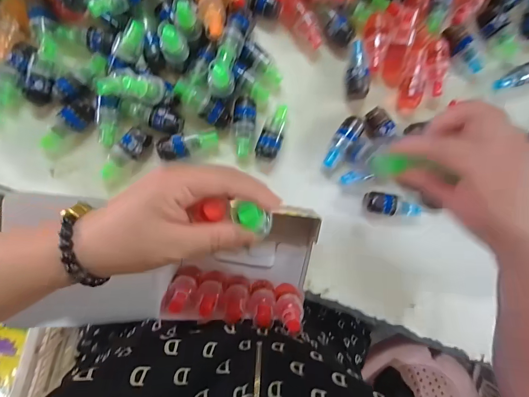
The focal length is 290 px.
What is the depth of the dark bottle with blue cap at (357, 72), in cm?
40.5
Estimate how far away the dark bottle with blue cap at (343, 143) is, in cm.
39.7
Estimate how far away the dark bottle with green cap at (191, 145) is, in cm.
37.4
